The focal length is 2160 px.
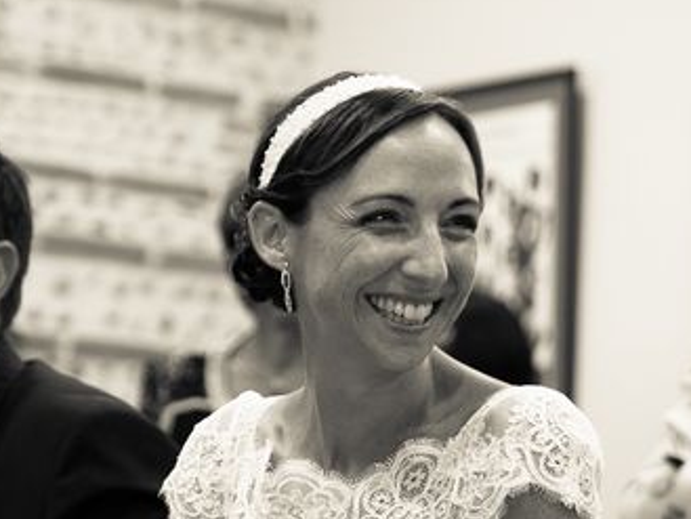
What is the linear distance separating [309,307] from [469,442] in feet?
0.97

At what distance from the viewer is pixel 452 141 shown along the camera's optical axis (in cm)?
294

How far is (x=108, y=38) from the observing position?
24.0ft

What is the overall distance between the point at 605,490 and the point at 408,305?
364cm

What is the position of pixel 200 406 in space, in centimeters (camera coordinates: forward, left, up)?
(463, 31, -32)

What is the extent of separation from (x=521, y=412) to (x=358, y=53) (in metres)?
4.78

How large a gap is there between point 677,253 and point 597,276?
1.09ft

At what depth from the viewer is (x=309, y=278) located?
9.76 feet

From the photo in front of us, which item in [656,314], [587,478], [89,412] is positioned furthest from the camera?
[656,314]

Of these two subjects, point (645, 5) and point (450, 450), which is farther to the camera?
point (645, 5)

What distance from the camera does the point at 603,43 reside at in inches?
256

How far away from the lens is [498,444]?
2.84 m

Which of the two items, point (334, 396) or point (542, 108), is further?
point (542, 108)

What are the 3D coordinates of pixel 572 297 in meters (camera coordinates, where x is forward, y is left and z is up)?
(6.44, -0.67, -0.11)

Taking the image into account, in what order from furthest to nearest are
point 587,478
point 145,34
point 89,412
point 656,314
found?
point 145,34
point 656,314
point 89,412
point 587,478

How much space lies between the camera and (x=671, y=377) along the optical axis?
6.14 metres

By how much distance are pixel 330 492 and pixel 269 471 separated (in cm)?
16

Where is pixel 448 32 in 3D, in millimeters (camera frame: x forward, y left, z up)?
(7142, -339, 748)

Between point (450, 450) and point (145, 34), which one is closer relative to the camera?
point (450, 450)

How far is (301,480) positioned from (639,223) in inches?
133

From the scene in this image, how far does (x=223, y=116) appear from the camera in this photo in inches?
296

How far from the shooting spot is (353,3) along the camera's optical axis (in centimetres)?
760

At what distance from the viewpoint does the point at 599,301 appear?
21.0 feet
